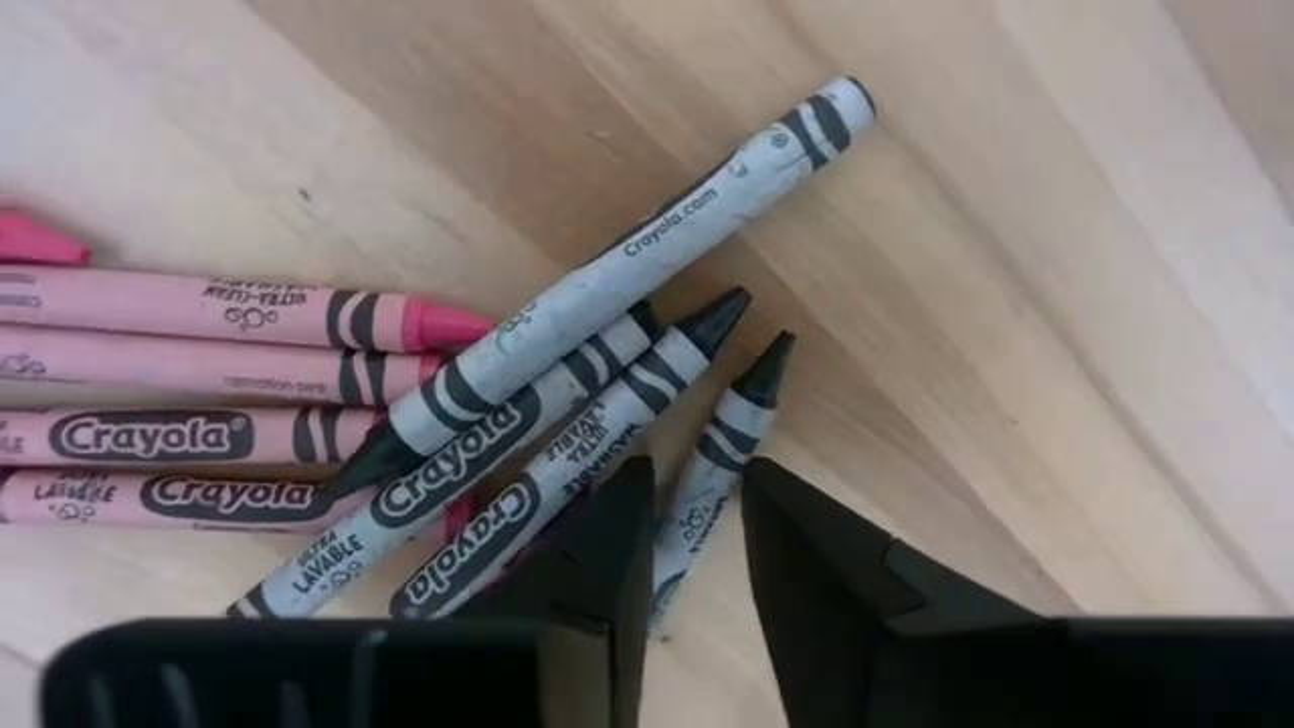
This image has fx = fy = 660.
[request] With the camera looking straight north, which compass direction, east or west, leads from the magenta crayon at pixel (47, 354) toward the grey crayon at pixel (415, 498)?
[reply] east
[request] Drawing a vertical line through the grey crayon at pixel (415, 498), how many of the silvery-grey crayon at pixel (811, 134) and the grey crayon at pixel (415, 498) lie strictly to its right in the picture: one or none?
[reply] one
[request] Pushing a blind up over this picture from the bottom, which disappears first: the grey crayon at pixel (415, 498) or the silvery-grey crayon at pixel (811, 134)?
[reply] the grey crayon
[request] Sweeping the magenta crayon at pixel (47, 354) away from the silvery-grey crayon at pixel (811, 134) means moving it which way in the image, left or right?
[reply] left
